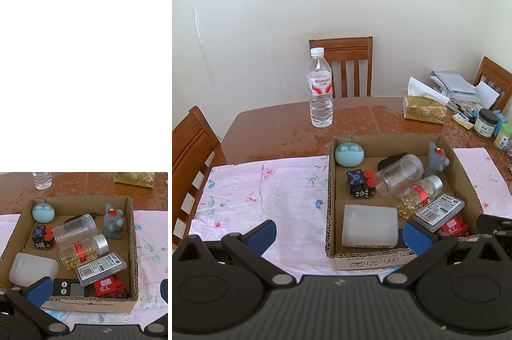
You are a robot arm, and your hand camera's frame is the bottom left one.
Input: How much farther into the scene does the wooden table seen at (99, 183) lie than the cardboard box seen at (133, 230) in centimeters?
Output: about 22.0 centimetres
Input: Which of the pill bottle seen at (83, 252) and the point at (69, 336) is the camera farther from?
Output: the pill bottle seen at (83, 252)
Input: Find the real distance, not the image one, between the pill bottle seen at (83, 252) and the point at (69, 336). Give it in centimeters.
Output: about 25.0 centimetres
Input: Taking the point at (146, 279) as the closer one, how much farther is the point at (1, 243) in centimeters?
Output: about 9.2 centimetres
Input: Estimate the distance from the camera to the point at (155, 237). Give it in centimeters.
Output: about 37.6 centimetres
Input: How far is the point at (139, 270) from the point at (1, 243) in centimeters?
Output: about 35.5 centimetres
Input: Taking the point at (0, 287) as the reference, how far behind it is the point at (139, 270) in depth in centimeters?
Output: about 4.7 centimetres
